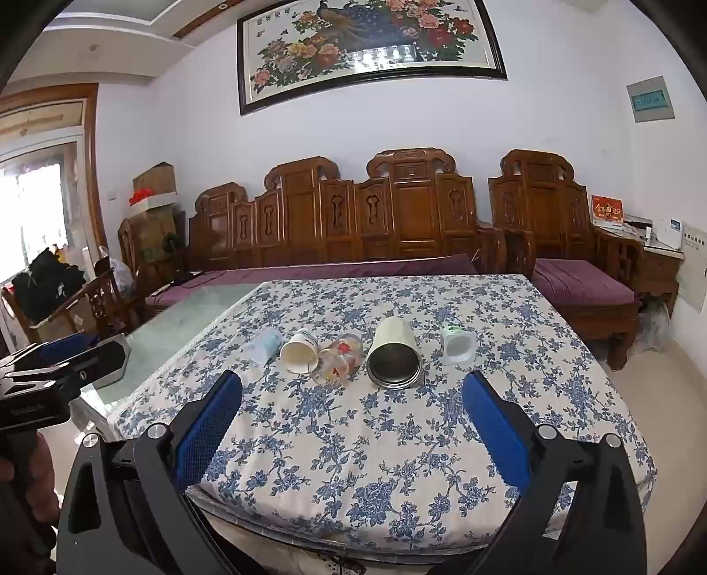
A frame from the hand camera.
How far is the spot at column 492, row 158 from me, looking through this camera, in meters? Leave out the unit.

1.30

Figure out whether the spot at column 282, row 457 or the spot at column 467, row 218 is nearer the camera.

spot at column 282, row 457

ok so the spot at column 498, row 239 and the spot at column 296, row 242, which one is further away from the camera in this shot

spot at column 296, row 242

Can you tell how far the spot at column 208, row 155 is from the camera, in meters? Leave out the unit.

1.73

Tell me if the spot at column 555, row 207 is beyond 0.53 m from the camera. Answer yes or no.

yes

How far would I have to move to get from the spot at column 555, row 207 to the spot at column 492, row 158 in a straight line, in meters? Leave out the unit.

0.48

